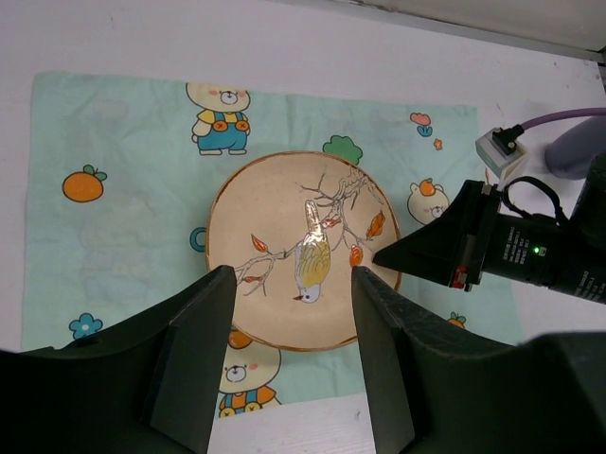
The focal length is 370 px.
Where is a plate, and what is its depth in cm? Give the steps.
Pixel: (299, 217)
Edges: (303, 151), (303, 350)
Size in pixels = 350 - 151 = 199 px
True size ≈ 19.8 cm
Distance = focal length × true size / size in pixels = 370 × 19.8 / 199 = 36.8 cm
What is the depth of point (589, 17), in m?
0.62
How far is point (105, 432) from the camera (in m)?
0.06
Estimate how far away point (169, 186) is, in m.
0.39
